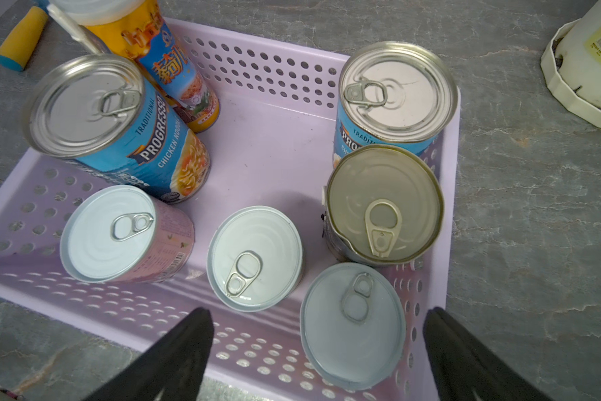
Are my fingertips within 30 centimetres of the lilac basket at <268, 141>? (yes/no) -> Yes.
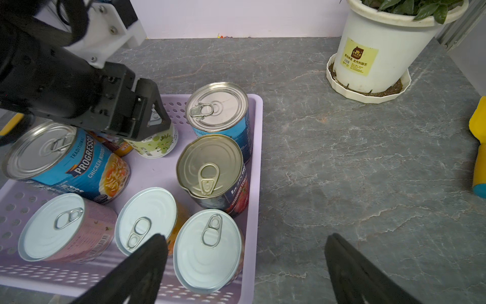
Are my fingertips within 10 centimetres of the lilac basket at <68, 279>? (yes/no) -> No.
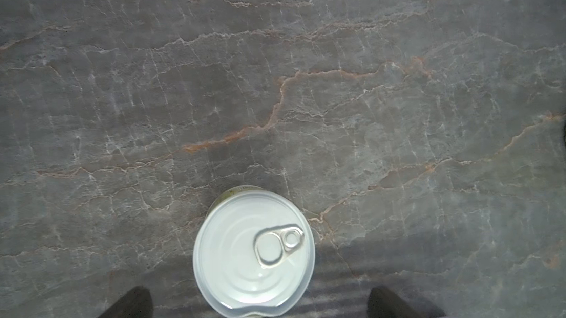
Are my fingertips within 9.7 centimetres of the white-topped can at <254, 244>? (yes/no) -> Yes.
